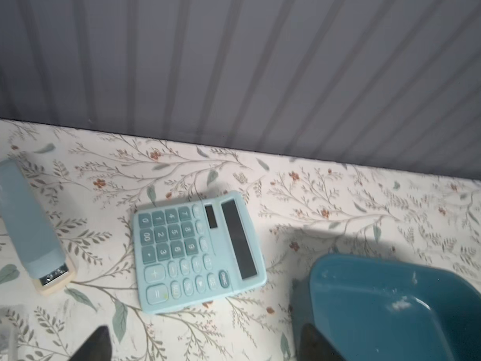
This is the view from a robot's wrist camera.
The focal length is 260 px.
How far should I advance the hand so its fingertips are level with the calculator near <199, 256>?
Approx. 7.3 in.
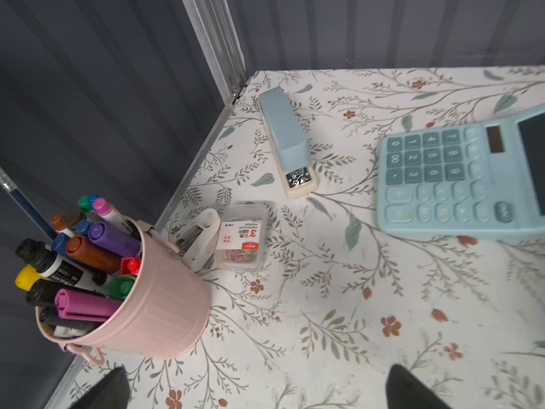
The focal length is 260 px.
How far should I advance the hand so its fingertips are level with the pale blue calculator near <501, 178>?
Approx. 6.4 in.
